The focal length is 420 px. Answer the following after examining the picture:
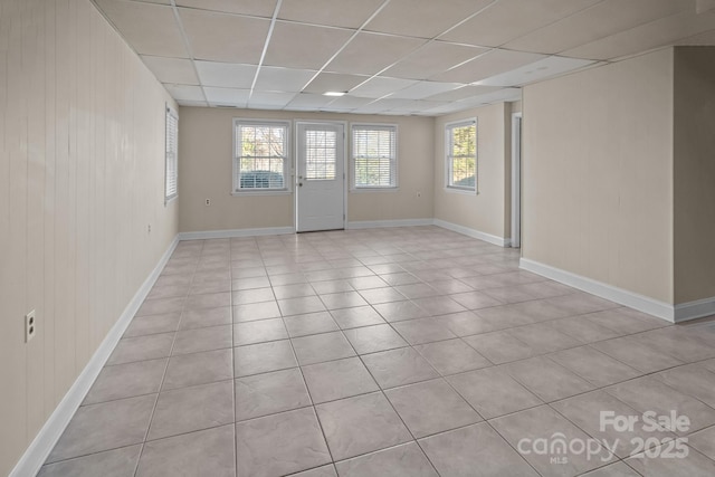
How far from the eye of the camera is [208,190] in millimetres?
7406

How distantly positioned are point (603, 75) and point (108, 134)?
4.32 m

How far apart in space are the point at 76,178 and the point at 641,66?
4.40 m

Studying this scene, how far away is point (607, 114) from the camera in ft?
13.1

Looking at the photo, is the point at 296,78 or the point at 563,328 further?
the point at 296,78

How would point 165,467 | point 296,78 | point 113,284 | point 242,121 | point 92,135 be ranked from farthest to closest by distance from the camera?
point 242,121
point 296,78
point 113,284
point 92,135
point 165,467

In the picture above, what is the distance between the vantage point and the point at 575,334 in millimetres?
3209

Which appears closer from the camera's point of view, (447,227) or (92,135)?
(92,135)

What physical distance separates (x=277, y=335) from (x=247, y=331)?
270mm

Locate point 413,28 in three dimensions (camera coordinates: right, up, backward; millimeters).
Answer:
(422, 1570, -3129)

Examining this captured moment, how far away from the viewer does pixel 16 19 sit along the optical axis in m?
1.62

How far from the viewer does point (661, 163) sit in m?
3.54

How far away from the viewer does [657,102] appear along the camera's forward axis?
353cm

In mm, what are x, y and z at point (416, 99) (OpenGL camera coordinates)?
(898, 2121, -6410)

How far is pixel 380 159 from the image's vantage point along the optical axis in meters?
8.51

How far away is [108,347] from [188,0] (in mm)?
2348

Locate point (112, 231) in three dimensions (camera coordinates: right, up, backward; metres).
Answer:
(-1.79, 0.05, -3.05)

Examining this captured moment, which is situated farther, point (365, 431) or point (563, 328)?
point (563, 328)

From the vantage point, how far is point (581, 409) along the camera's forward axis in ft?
7.25

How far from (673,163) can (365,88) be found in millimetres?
3502

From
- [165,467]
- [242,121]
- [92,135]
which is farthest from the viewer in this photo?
[242,121]

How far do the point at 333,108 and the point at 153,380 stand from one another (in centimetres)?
580

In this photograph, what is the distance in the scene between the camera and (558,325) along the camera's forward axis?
3.39 m
